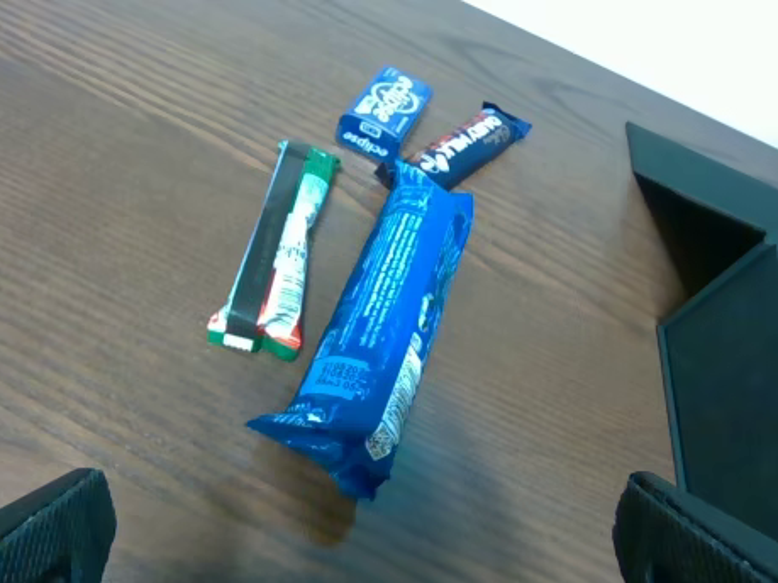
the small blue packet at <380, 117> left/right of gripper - Right
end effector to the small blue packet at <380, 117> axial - 28 centimetres
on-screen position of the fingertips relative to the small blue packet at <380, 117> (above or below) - Below
